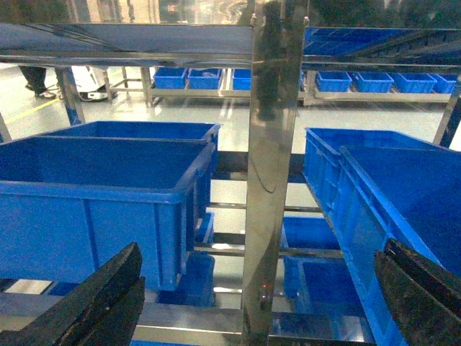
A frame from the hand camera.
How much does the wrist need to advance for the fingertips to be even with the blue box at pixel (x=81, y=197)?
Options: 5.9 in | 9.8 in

9.8 in

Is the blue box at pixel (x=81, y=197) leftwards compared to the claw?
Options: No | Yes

Yes

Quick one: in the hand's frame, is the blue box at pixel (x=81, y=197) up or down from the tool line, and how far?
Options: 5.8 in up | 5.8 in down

5.8 in down

